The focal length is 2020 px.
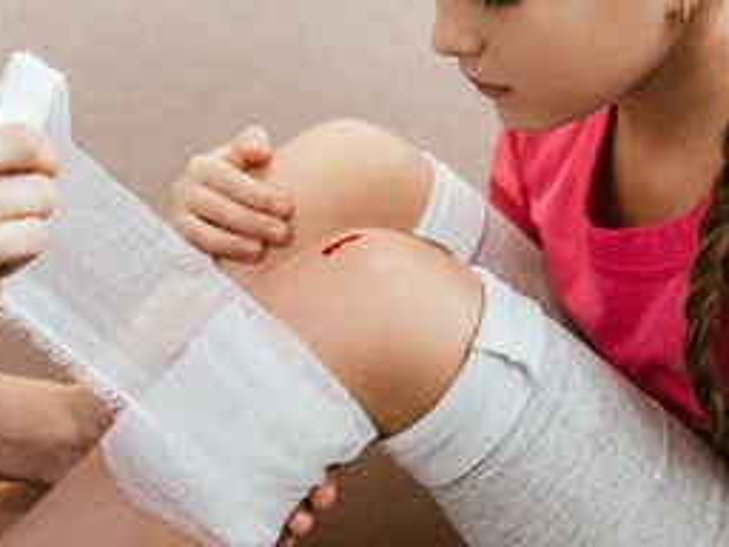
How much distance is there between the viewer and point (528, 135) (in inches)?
56.3

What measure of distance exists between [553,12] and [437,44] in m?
0.08

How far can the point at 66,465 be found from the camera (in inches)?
50.5

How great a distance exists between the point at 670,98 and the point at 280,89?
32 cm

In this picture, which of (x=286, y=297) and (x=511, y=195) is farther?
(x=511, y=195)

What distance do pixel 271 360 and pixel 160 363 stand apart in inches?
2.4

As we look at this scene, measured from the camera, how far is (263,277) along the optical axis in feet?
4.30

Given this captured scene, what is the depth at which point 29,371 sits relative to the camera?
1457mm

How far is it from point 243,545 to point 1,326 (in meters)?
0.38

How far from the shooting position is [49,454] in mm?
1280

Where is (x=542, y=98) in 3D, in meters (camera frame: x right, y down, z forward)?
(0.11, -0.11, 1.25)

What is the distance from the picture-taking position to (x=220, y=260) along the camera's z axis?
135cm

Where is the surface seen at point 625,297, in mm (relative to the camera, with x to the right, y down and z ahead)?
(167, 15, 1319)

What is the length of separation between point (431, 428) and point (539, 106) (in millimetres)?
227

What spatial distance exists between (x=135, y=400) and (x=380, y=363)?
14 centimetres

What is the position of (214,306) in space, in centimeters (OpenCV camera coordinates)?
(-8, 2, 111)

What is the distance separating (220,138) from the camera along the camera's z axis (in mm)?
1474

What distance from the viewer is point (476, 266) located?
133 centimetres

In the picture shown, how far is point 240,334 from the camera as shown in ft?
3.64

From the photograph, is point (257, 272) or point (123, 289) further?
point (257, 272)

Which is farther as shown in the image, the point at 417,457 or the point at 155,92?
the point at 155,92
